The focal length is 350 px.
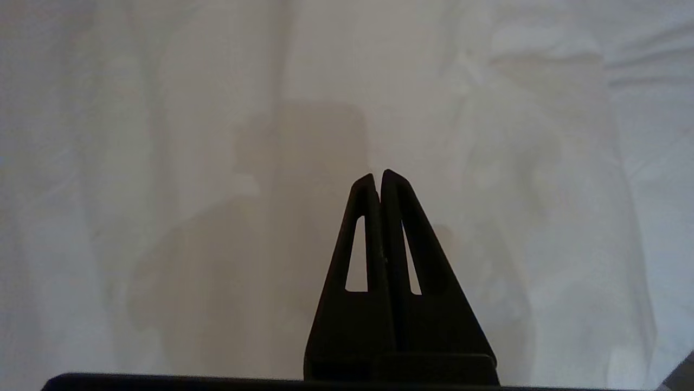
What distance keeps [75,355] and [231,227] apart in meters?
0.121

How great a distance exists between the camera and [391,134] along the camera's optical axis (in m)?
0.188

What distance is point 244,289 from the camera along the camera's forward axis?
7.02 inches

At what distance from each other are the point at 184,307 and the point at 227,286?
0.027 m

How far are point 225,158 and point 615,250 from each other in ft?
0.735

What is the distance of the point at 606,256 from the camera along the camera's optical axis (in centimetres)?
19.7

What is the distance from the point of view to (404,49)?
0.194 m

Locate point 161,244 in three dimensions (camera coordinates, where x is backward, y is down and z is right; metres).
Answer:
(-0.196, 0.024, -0.102)

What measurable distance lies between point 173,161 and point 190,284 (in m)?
0.073

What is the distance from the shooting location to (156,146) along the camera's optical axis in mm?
211

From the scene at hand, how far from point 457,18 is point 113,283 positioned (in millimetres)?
248

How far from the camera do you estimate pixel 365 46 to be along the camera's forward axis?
0.196 m

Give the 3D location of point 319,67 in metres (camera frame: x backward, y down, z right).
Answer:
(-0.201, -0.075, -0.015)

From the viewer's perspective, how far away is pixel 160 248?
0.195 meters

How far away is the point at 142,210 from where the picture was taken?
20.4cm

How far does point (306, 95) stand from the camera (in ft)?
0.653

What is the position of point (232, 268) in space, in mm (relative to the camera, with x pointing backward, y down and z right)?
(-181, 35, -58)
